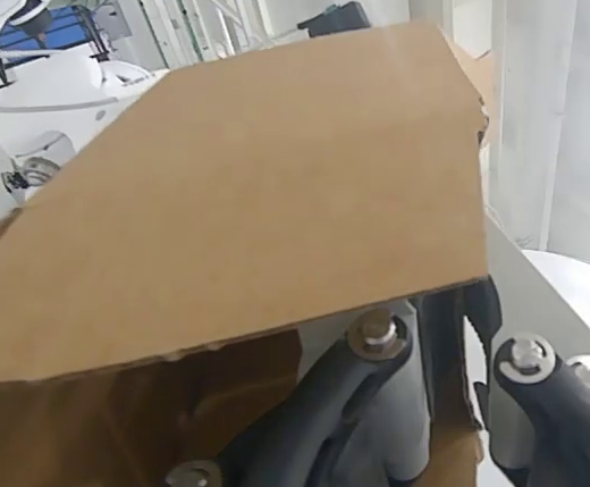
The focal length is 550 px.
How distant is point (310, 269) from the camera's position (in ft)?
0.280

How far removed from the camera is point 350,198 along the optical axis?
0.097m

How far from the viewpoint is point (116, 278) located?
0.320ft

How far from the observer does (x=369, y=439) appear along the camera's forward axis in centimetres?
9.0

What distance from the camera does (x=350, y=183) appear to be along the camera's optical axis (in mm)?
100

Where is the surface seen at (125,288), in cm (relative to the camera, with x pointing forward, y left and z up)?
(9.5, 2.6, -0.7)

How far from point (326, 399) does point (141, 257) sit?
0.039 m

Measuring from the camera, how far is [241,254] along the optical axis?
9.3 centimetres

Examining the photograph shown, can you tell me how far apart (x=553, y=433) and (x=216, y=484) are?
4.8 cm

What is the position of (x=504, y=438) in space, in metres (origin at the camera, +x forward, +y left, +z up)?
(0.087, -0.034, -0.033)

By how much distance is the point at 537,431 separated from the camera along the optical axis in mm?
77

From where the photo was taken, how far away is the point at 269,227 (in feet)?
0.317

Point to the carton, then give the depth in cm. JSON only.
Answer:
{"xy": [226, 228], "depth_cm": 10.0}

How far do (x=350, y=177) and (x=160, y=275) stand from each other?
0.036 metres
